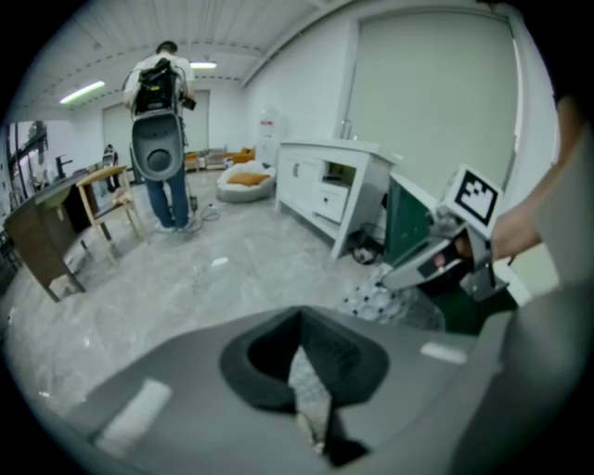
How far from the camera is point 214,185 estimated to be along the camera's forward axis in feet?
7.89

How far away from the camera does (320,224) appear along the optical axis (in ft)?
3.56

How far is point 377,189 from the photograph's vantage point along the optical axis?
3.006 ft

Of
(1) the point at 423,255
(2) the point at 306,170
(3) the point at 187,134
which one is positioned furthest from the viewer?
(3) the point at 187,134

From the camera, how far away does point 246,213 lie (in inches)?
58.79

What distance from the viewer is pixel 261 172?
193.1cm

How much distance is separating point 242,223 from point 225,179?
41.25 inches

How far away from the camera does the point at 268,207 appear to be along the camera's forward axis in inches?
67.51

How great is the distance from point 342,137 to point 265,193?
1182 mm

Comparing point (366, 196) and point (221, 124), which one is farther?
point (221, 124)

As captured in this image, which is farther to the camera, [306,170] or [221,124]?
[221,124]

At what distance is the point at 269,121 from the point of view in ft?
6.00

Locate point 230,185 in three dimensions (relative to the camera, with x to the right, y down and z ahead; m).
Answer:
(-0.886, -0.699, 1.693)

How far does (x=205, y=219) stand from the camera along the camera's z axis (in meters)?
1.30

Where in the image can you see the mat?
[310, 400]

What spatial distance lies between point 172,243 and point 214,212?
2.009 ft

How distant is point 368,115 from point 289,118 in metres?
1.26

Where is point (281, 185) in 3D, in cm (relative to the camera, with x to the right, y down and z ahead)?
(-16.6, -55.5, 141.9)

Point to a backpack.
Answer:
(164, 139)
